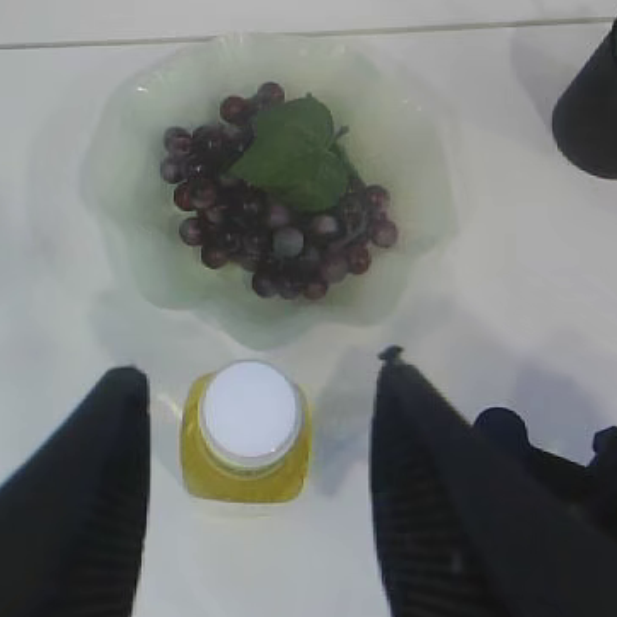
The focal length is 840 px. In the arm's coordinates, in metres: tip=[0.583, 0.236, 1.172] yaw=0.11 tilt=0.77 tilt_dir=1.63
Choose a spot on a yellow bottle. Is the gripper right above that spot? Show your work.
Yellow bottle: at (246, 438)
Going straight down, the gripper lands at: (214, 533)
Error right in the picture ≈ 0.009 m
Error up in the picture ≈ 0.027 m
Picture right, in the arm's axes = (cos(yaw), sin(yaw)) = (cos(0.11), sin(0.11)) = (0.994, 0.110)
Picture up, in the arm's axes = (-sin(yaw), cos(yaw)) = (-0.110, 0.994)
Move = error right × picture right + error up × picture up = 0.009 × (0.994, 0.110) + 0.027 × (-0.110, 0.994) = (0.006, 0.028) m
New position = tip + move = (0.583, 0.236) + (0.006, 0.028) = (0.589, 0.264) m
Length of the move = √(0.006² + 0.028²) = 0.029 m
Lined up (within 0.02 m)? 0.029 ≥ 0.02, so no
